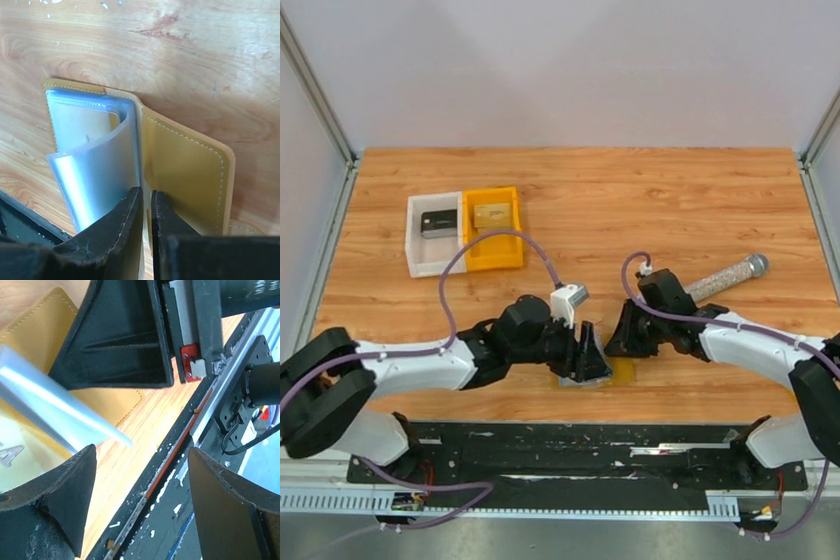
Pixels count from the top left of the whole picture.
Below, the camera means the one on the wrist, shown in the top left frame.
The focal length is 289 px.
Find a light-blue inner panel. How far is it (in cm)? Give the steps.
Pixel: (91, 174)
Opposite edges: (48, 161), (139, 158)
Span in the image = √((139 - 48)² + (161 - 158)²) = 91 px
True span ≈ 4.5 cm
Distance = focal length · true span / span in the image = 289 · 4.5 / 91 = 14.3 cm
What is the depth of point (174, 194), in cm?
13.6
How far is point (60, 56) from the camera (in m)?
0.184
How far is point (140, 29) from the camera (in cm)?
14.2
